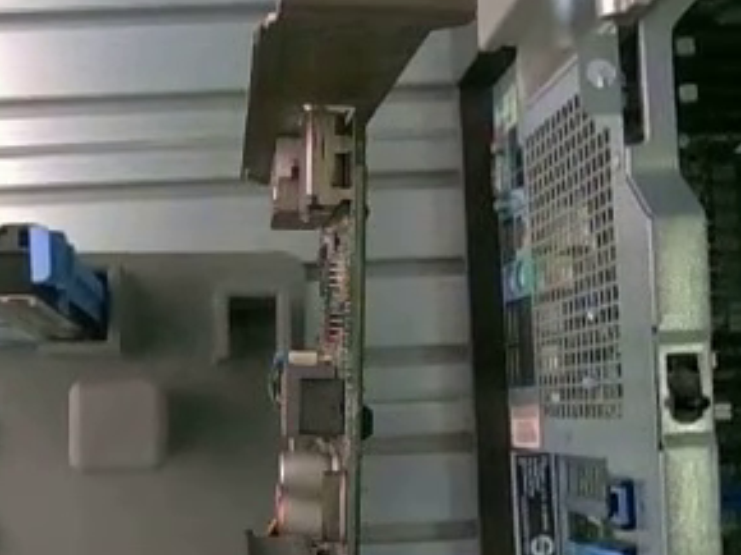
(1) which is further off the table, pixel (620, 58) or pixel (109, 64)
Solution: pixel (620, 58)
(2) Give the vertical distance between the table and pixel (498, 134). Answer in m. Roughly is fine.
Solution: 0.02
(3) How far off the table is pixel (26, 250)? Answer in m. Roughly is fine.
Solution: 0.15
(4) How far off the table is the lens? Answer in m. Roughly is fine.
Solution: 0.44
